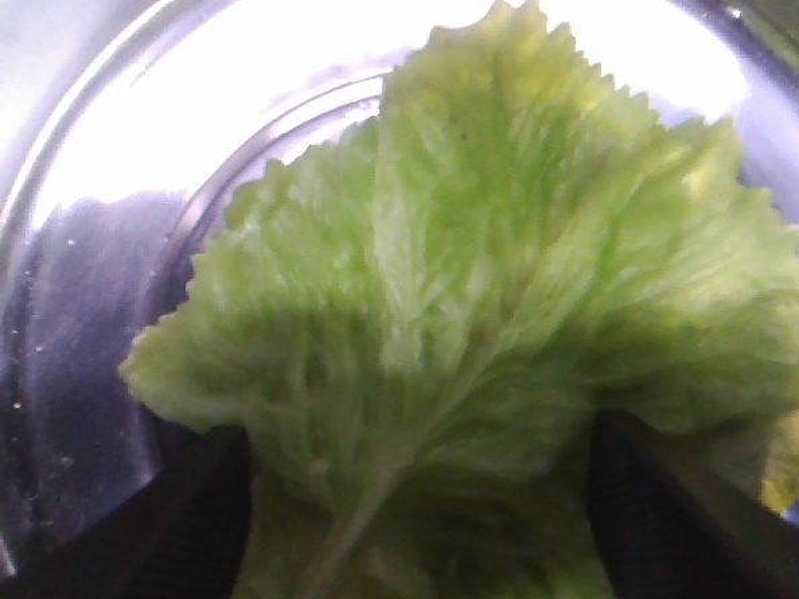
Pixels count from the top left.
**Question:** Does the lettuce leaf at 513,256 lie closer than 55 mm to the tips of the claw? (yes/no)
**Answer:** Yes

